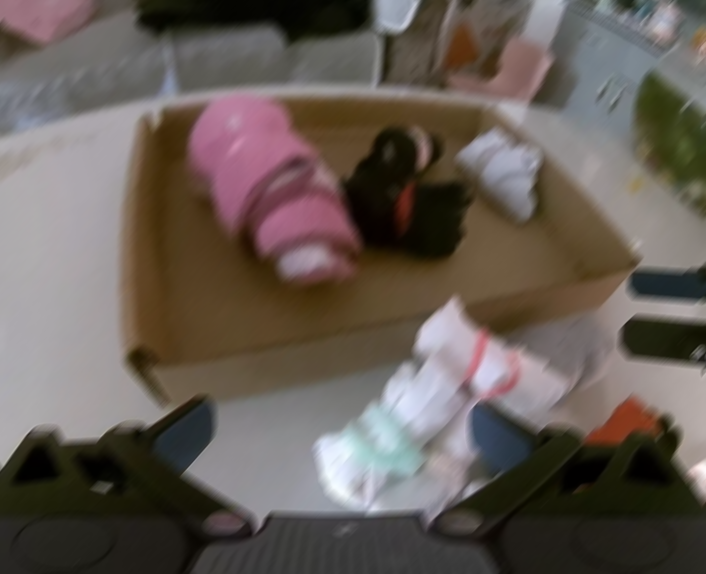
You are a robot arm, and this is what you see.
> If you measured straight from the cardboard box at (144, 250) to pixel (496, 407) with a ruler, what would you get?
17.8 centimeters.
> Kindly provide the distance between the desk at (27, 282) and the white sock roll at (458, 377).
27.0 centimeters.
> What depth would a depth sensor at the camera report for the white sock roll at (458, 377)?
15.8 centimeters.
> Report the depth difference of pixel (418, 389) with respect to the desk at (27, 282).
-5.0 centimeters.
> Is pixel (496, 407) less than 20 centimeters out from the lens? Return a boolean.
True
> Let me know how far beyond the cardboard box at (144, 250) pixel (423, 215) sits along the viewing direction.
4.4 centimeters.
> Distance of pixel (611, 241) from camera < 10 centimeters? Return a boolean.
False
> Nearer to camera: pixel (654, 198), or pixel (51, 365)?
Pixel (51, 365).
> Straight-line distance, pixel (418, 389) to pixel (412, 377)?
0.7 centimeters.
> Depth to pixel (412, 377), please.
15.8 centimeters.
